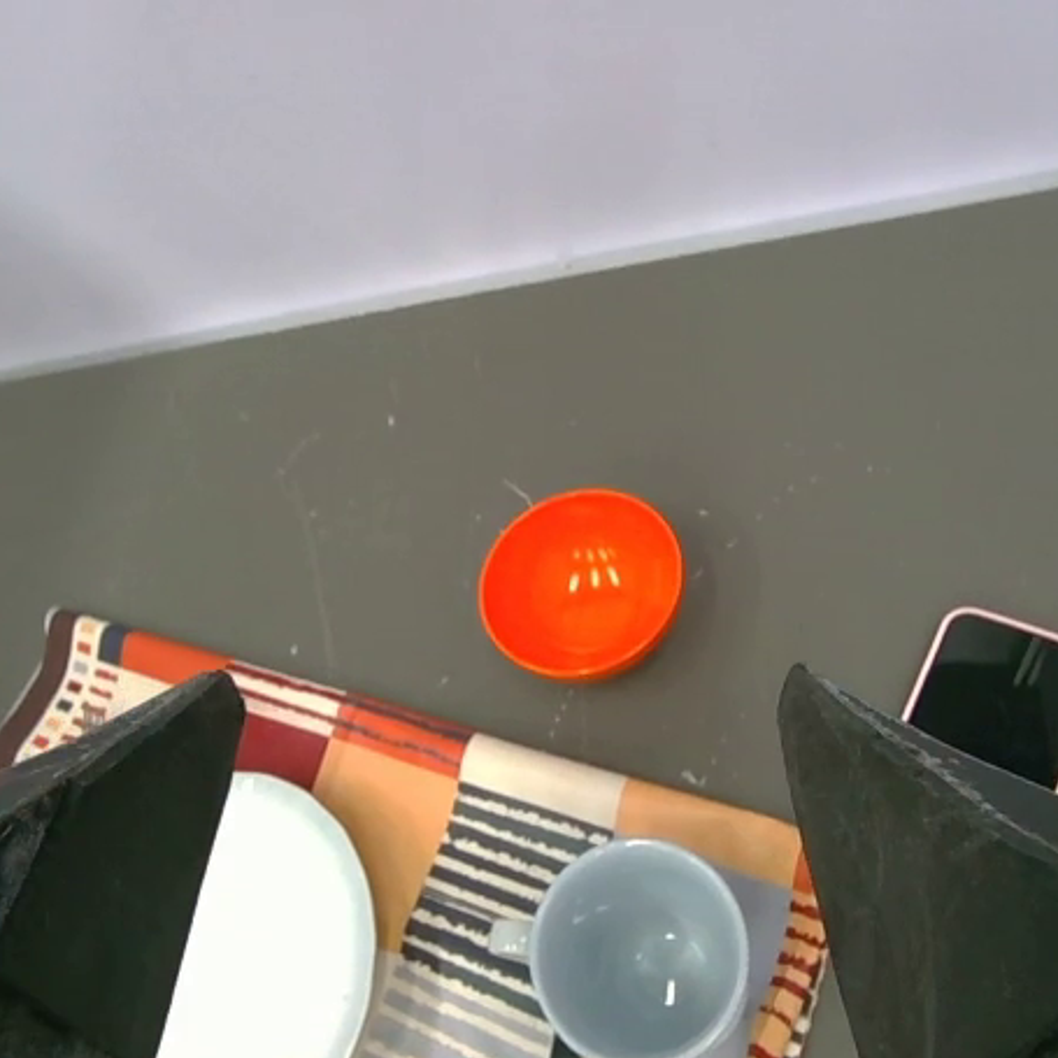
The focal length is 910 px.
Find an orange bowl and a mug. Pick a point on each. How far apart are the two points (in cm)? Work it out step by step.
Orange bowl: at (582, 580), depth: about 52.1 cm
Mug: at (633, 947), depth: about 41.6 cm
Gap in the image plane: about 16.8 cm
Depth gap = 52.1 - 41.6 = 10.5 cm
Distance = sqrt(gap in the image plane^2 + depth gap^2) = sqrt(16.8^2 + 10.5^2) = 19.8 cm
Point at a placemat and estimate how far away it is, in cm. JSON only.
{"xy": [463, 819], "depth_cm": 49.8}
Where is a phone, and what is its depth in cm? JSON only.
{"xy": [1005, 691], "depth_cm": 44.2}
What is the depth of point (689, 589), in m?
0.534
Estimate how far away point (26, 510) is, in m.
0.754
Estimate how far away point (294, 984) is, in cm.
47.4
